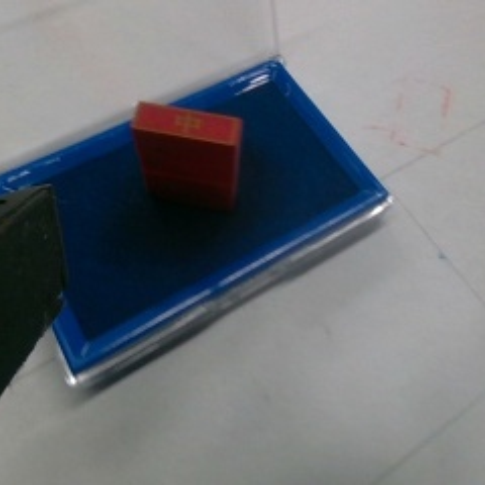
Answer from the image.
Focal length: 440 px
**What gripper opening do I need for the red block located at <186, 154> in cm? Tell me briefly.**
The red block located at <186, 154> is roughly 3.5 cm across.

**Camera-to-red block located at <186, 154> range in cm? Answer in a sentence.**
The distance between the lens and the red block located at <186, 154> is 14.7 cm.

